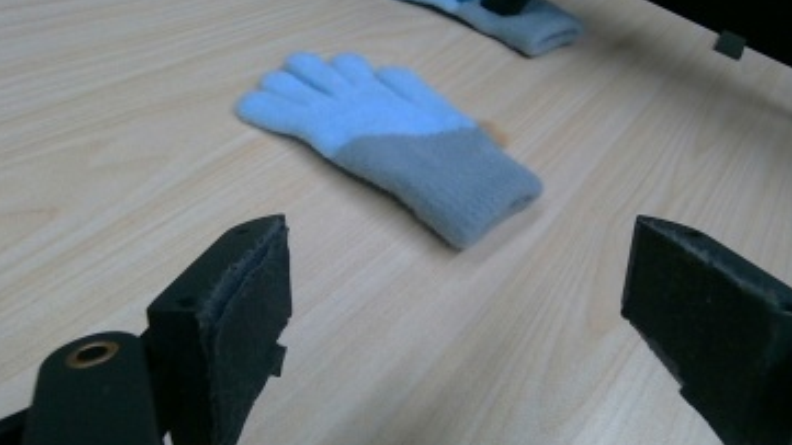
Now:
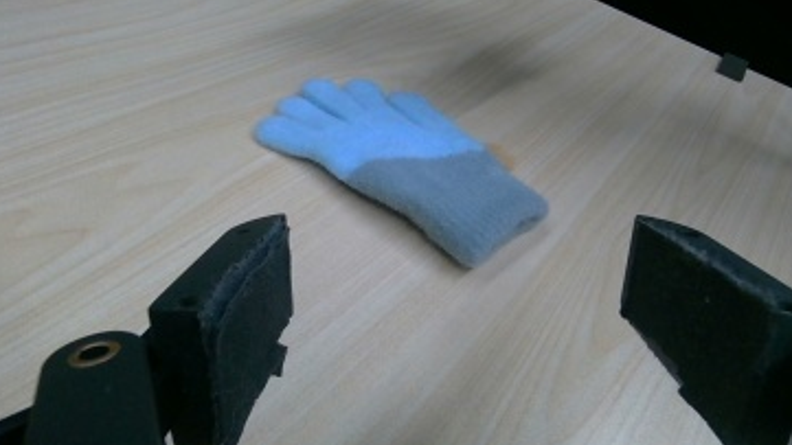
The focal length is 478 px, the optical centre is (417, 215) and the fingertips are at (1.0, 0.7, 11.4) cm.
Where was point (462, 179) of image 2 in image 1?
[453, 157]
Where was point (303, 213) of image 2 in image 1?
[288, 192]
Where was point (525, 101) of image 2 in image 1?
[520, 77]
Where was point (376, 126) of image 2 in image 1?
[364, 101]
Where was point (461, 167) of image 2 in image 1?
[453, 145]
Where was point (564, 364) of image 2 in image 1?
[559, 348]
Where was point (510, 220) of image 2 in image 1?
[503, 199]
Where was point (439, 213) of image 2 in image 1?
[429, 192]
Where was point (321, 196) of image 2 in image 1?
[306, 174]
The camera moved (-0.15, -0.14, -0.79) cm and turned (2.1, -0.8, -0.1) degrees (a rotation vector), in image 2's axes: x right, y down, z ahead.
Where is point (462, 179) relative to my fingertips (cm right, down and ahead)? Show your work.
In image 1: (453, 157)
Lens distortion: small
With the camera's turn undone = (453, 157) rotated by (-2.1, 0.8, 0.1) degrees = (460, 175)
Shift in y = 175 - 179 = -4 px, too small to triangulate
Depth by eye: about 20.6 cm
Right of the camera = (x - centre x) * depth / focal length = (462 - 417) * 20.6 / 478 = 1.9 cm
Down from the camera = (y - centre y) * depth / focal length = (179 - 215) * 20.6 / 478 = -1.6 cm
Offset = (right, down, depth) - fingertips = (1.9, -1.6, 20.6) - (1.0, 0.7, 11.4) = (0.9, -2.3, 9.2) cm
Between the fingers? no
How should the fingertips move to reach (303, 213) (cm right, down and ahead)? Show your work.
In image 1: (288, 192)
Lens distortion: small
With the camera's turn undone = (288, 192) rotated by (-2.1, 0.8, 0.1) degrees = (295, 209)
Shift in x = 295 - 303 = -8 px, too small to triangulate
Depth by eye: about 19.6 cm
Right of the camera = (x - centre x) * depth / focal length = (303 - 417) * 19.6 / 478 = -4.7 cm
Down from the camera = (y - centre y) * depth / focal length = (213 - 215) * 19.6 / 478 = -0.1 cm
Offset = (right, down, depth) - fingertips = (-4.7, -0.1, 19.6) - (1.0, 0.7, 11.4) = (-5.7, -0.8, 8.2) cm
Between the fingers? no
